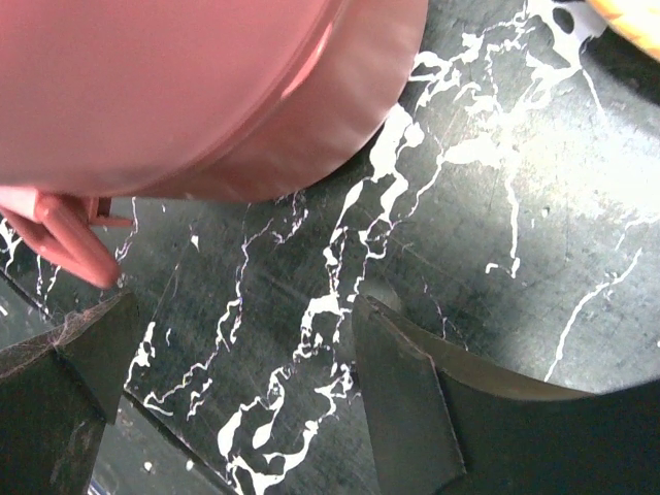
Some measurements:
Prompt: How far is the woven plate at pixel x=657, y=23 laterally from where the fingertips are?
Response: 11.7 cm to the right

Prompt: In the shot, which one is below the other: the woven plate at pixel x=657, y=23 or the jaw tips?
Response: the jaw tips

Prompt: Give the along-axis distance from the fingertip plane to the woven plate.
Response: 4.4 cm

